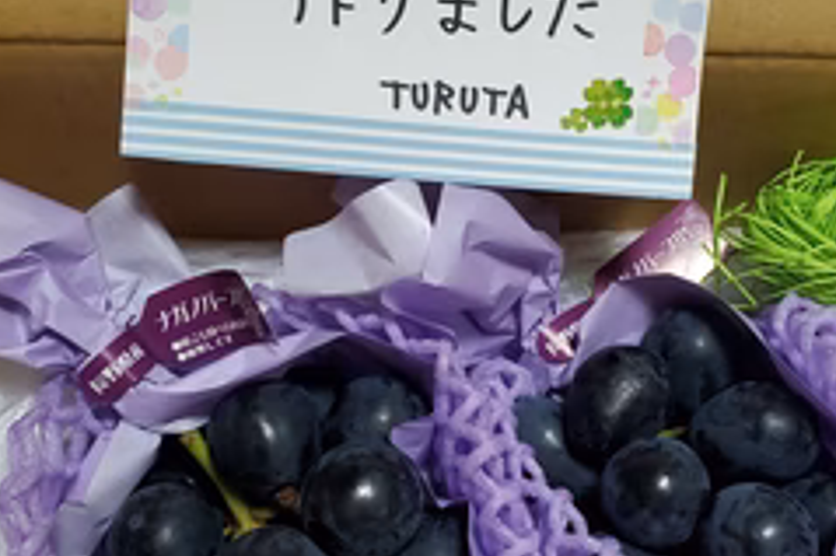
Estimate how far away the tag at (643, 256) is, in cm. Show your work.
Endpoints: (543, 361), (712, 223)
Actual size ≈ 5.6 cm
Size in pixels = √((712 - 543)² + (361 - 223)²) = 218 px
Focal length ≈ 1050 px
Depth = focal length · actual size / size in pixels = 1050 · 5.6 / 218 = 27.0 cm
